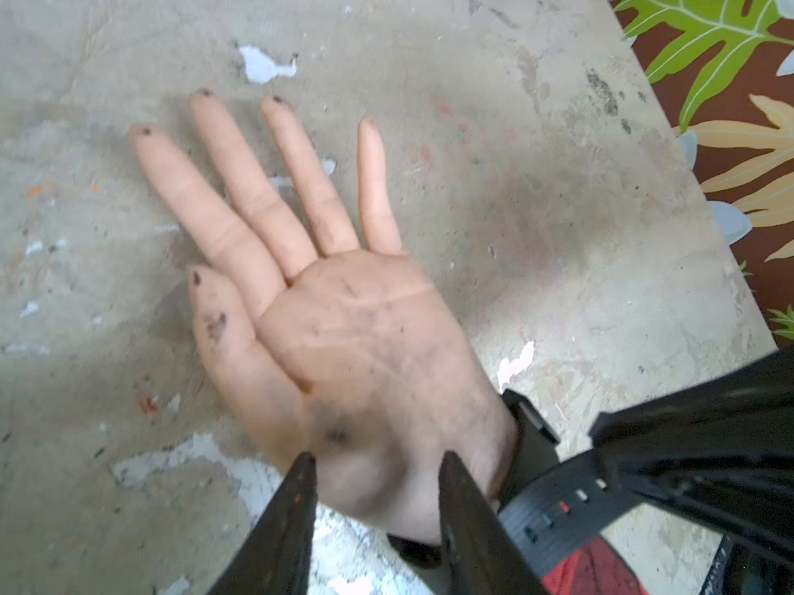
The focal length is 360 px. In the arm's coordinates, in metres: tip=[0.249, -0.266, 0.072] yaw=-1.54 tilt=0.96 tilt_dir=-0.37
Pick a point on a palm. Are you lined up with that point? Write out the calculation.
Palm: pixel (341, 364)
Going straight down, the gripper lands at: (364, 469)
Offset right in the image: about -0.005 m
Offset up in the image: about 0.029 m
Image right, in the arm's axes = (cos(yaw), sin(yaw)) = (cos(-1.54), sin(-1.54)) = (0.031, -1.000)
Image up, in the arm's axes = (-sin(yaw), cos(yaw)) = (1.000, 0.031)
Move = offset right * image right + offset up * image up = -0.005 * (0.031, -1.000) + 0.029 * (1.000, 0.031) = (0.029, 0.006) m
Target = tip + move = (0.249, -0.266) + (0.029, 0.006) = (0.278, -0.260) m
Length of the move = sqrt(0.029^2 + 0.006^2) = 0.030 m
Lined up (within 0.02 m)? 0.030 >= 0.02, so no
